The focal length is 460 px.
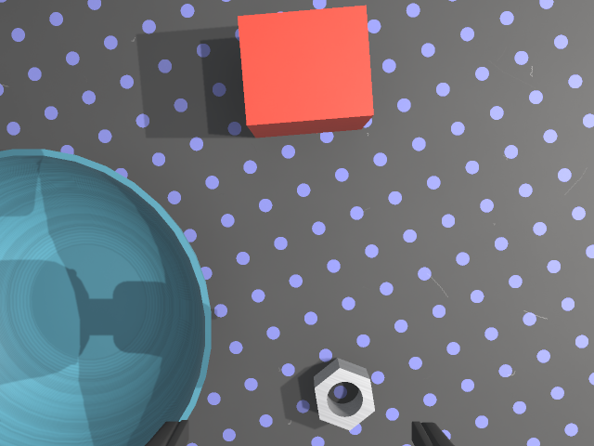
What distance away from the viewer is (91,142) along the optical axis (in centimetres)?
27.1

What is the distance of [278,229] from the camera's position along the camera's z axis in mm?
273

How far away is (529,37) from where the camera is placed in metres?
0.266

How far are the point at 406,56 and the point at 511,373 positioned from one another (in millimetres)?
200

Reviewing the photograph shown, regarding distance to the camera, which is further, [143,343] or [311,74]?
[143,343]

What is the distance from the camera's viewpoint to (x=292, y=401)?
0.912 ft

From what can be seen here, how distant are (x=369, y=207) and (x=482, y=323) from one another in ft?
0.320

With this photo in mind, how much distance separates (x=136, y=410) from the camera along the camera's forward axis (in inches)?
10.01

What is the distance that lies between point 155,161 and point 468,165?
0.185 metres

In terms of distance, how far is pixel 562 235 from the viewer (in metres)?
0.271

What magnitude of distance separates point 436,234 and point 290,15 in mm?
147

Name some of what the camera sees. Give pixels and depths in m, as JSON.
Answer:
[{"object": "block", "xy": [306, 71], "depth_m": 0.222}, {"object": "nut", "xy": [350, 409], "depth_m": 0.269}, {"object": "bowl", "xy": [94, 307], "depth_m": 0.272}]

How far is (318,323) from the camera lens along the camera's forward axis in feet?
0.904

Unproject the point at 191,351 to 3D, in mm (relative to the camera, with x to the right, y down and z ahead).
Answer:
(-57, 69, 245)

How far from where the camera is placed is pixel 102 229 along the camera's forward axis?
26.7 centimetres

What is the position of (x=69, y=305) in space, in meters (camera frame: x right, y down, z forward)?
(-0.136, 0.049, 0.272)

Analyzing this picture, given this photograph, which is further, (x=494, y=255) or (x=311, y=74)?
(x=494, y=255)

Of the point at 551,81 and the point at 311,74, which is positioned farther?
the point at 551,81
